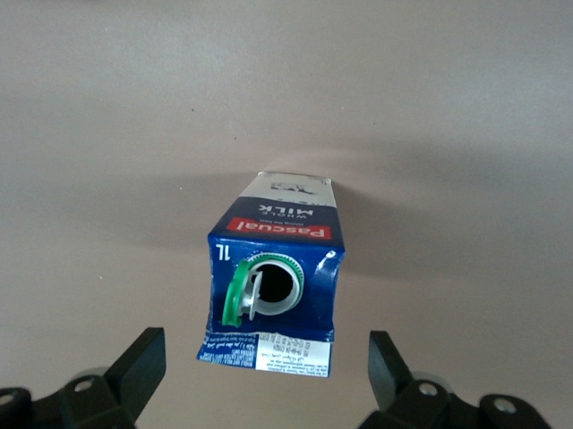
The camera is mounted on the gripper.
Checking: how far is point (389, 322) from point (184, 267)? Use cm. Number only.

24.8

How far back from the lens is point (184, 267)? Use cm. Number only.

40.1

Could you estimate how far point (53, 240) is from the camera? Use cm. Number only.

40.0

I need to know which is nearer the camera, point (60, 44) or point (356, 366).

point (60, 44)

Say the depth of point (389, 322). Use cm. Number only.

40.7

